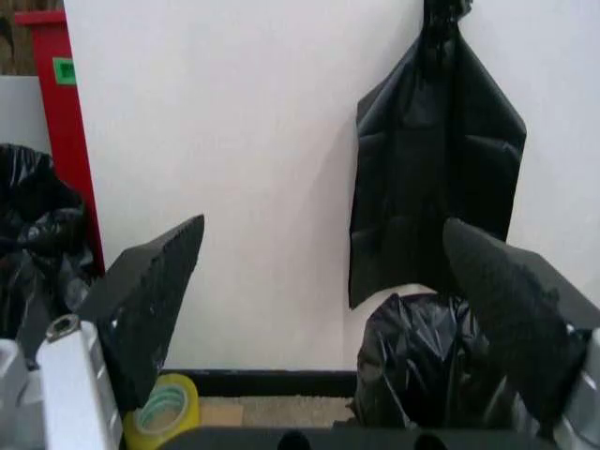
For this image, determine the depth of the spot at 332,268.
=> Approximately 61.1 centimetres.
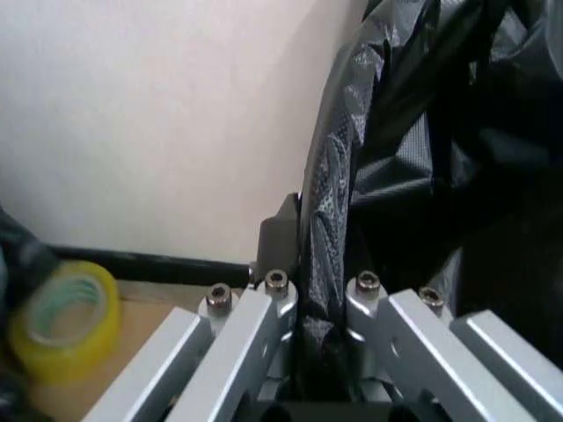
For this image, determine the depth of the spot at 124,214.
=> Approximately 47.7 centimetres.
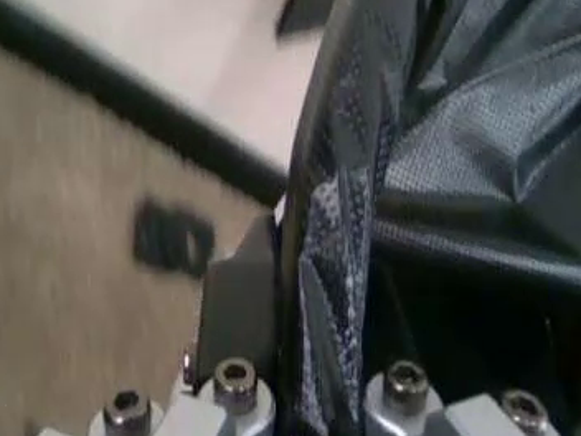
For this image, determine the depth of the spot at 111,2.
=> Approximately 46.5 centimetres.
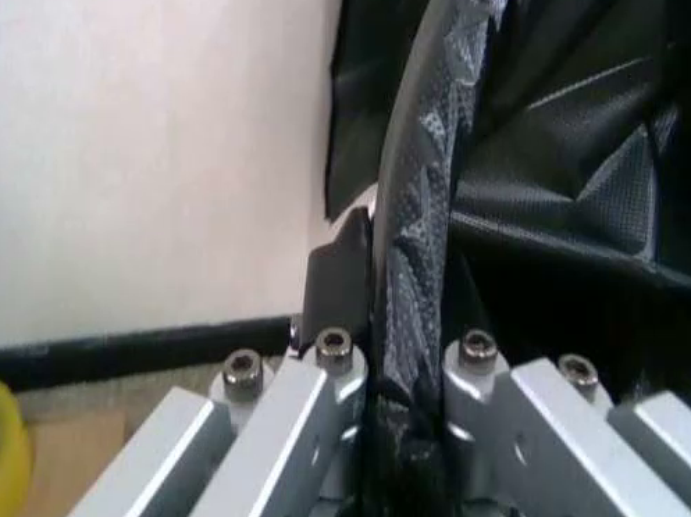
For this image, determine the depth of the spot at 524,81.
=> Approximately 13.6 centimetres.
